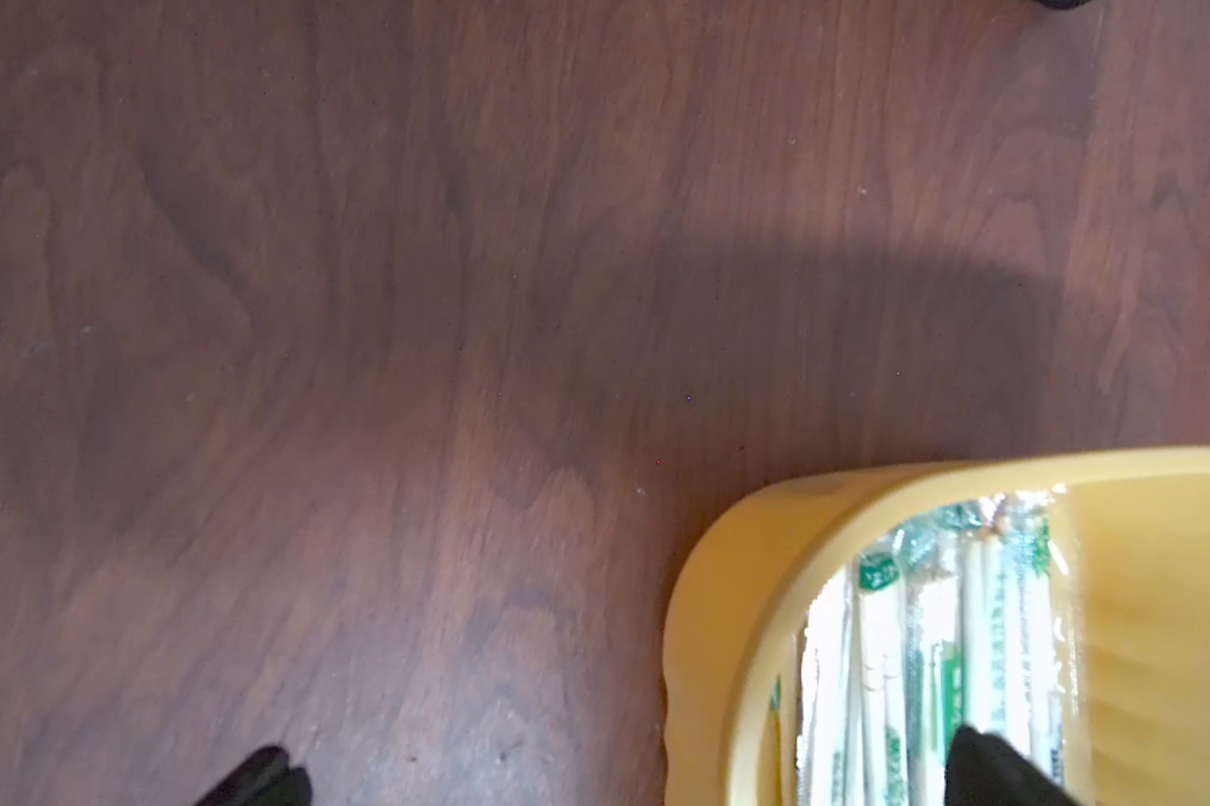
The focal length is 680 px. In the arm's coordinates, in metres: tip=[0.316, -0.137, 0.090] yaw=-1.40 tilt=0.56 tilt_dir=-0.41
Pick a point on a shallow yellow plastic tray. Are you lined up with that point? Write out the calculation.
Shallow yellow plastic tray: pixel (1203, 578)
Where the gripper would land: (537, 581)
Gap right in the picture ≈ 0.177 m
Gap up in the picture ≈ -0.006 m
Picture right, in the arm's axes = (cos(yaw), sin(yaw)) = (cos(-1.40), sin(-1.40)) = (0.170, -0.985)
Picture up, in the arm's axes = (-sin(yaw), cos(yaw)) = (0.985, 0.170)
Move = gap right * picture right + gap up * picture up = 0.177 * (0.170, -0.985) + (-0.006) * (0.985, 0.170) = (0.024, -0.175) m
Goal = tip + move = (0.316, -0.137) + (0.024, -0.175) = (0.340, -0.312) m
Length of the move = sqrt(0.024^2 + (-0.175)^2) = 0.177 m
Lined up (within 0.02 m)? 0.177 >= 0.02, so no
